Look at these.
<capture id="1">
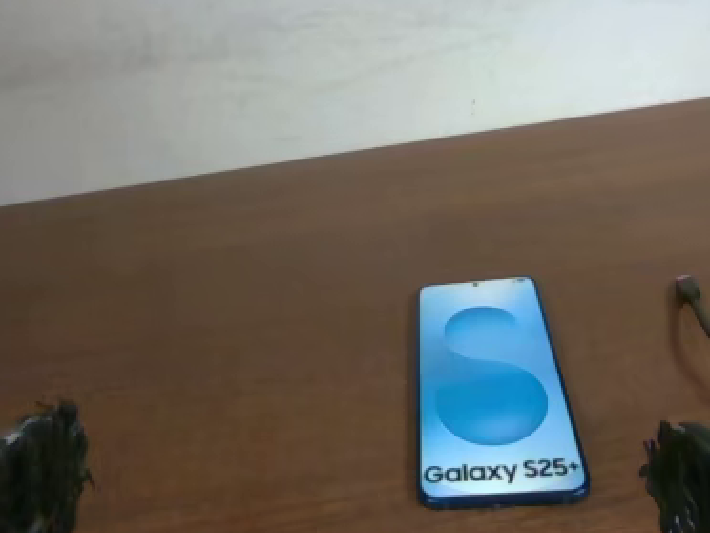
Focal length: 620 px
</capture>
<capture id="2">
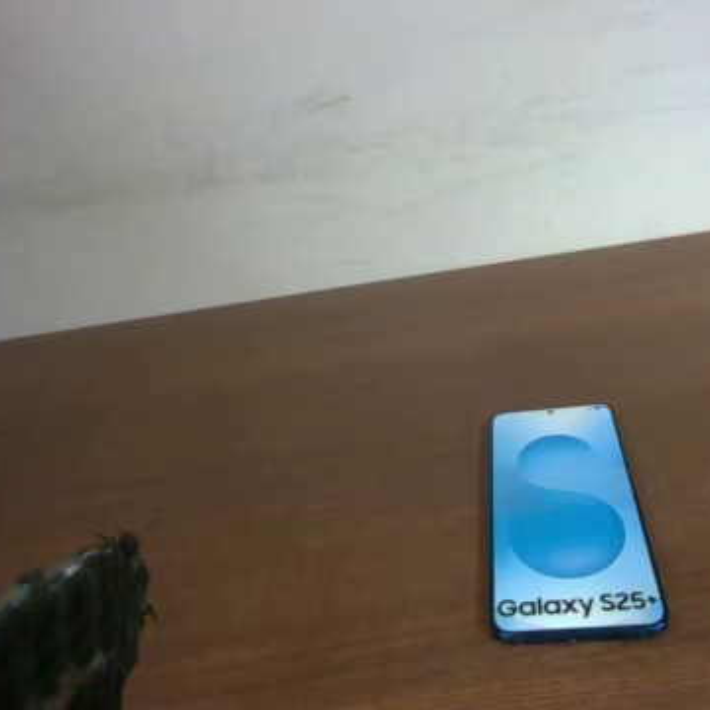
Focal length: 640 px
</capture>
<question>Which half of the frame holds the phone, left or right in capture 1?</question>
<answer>right</answer>
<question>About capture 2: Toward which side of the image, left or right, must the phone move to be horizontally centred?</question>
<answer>left</answer>
